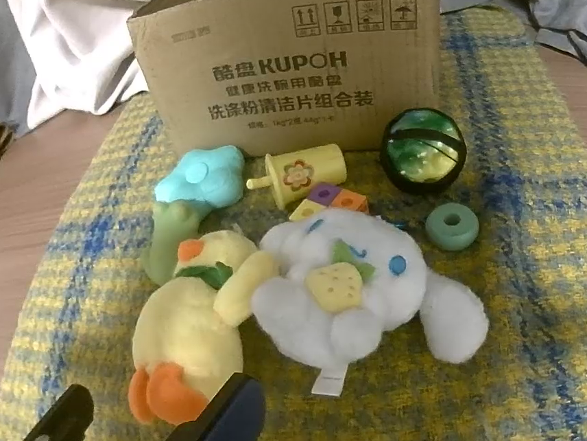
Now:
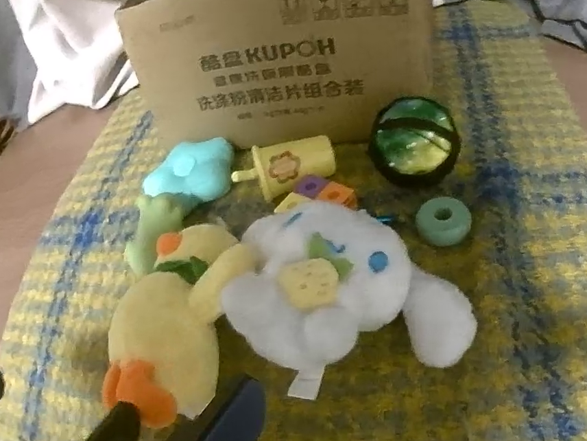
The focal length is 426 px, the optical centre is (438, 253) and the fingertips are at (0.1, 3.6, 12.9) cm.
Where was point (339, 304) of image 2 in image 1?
[364, 306]
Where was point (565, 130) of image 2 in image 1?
[563, 138]
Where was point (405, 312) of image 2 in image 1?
[421, 312]
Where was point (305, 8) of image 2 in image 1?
[319, 22]
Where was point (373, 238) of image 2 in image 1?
[392, 243]
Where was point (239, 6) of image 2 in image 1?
[253, 19]
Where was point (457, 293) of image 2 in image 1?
[469, 294]
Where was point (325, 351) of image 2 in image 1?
[354, 351]
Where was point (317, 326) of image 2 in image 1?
[347, 327]
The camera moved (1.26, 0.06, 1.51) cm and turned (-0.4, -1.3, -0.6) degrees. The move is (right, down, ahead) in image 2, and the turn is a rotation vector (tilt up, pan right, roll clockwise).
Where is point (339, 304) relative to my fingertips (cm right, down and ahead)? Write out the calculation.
Match in image 1: (364, 306)
Lens distortion: small
With the camera's turn undone = (364, 306) rotated by (0.4, 1.3, 0.6) degrees = (373, 302)
Parallax in x = 373 - 339 = 34 px
Pixels from centre = 373 - 438 = -65 px
Depth = (focal length · move right - pixels from centre · move ahead) / parallax = (426 · 1.26 - (-65) · 1.51) / 34 = (536.76 - (-98.15)) / 34 = 634.91 / 34 = 18.7 cm
Right of the camera ≈ -4.5 cm
Down from the camera ≈ 2.3 cm
From the fingertips = (right, down, depth) - fingertips = (-4.5, 2.3, 18.7) - (0.1, 3.6, 12.9) = (-4.6, -1.3, 5.8) cm
Is that point where the fingertips would close? no
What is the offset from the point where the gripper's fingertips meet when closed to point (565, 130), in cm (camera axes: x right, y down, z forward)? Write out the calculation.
Match in image 1: (563, 138)
Lens distortion: small
With the camera's turn undone = (563, 138) rotated by (0.4, 1.3, 0.6) degrees = (575, 135)
Parallax in x = 575 - 565 = 10 px
Pixels from centre = 575 - 438 = 137 px
Depth = (focal length · move right - pixels from centre · move ahead) / parallax = (426 · 1.26 - 137 · 1.51) / 10 = (536.76 - 206.87) / 10 = 329.89 / 10 = 33.0 cm
Right of the camera ≈ 10.4 cm
Down from the camera ≈ -10.1 cm
From the fingertips = (right, down, depth) - fingertips = (10.4, -10.1, 33.0) - (0.1, 3.6, 12.9) = (10.3, -13.7, 20.1) cm
Is that point where the fingertips would close? no
